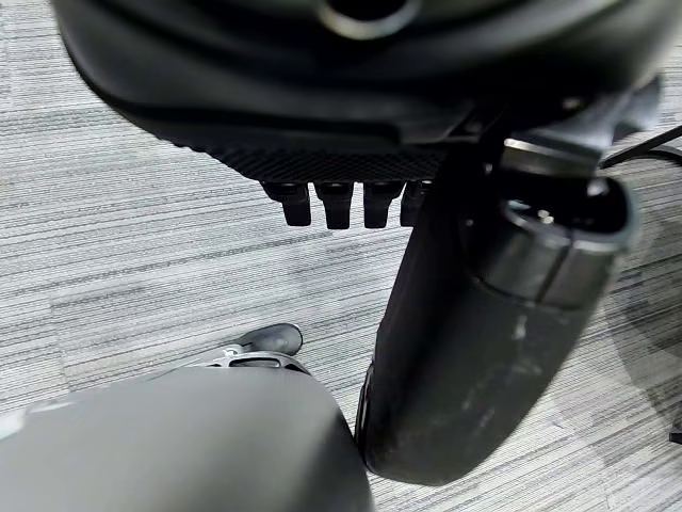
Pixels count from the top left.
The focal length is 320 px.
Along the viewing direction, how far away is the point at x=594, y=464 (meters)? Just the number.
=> 0.716
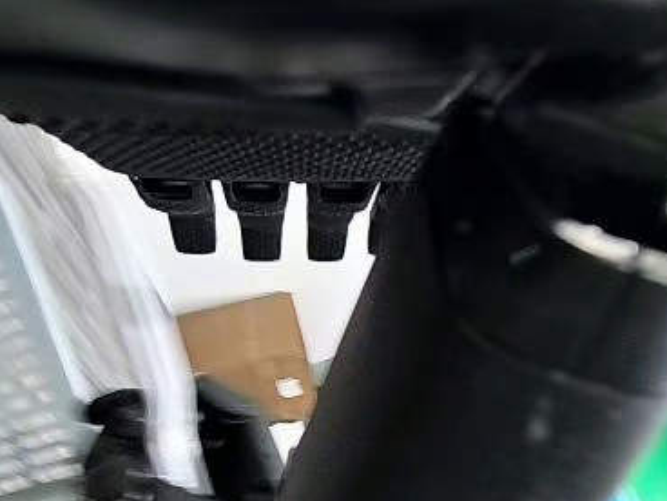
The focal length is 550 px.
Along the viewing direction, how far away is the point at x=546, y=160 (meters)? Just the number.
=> 0.058
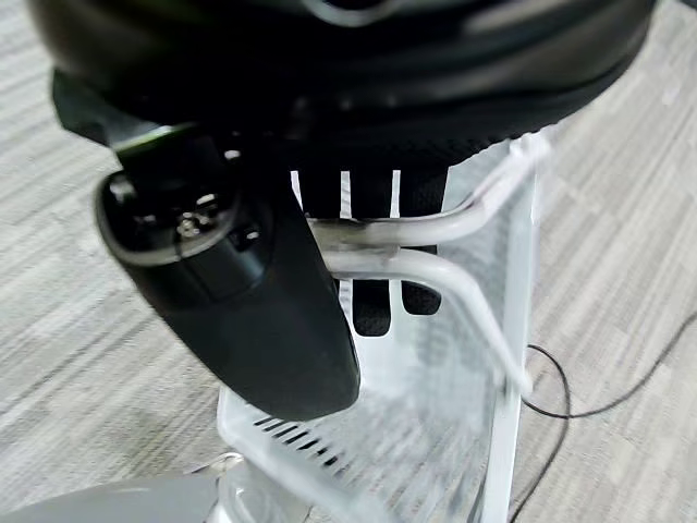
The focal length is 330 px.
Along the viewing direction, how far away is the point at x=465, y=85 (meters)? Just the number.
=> 0.048
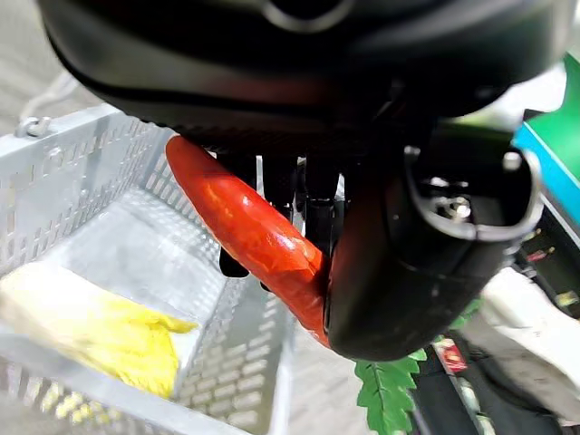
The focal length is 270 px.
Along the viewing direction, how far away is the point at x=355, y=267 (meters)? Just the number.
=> 0.069
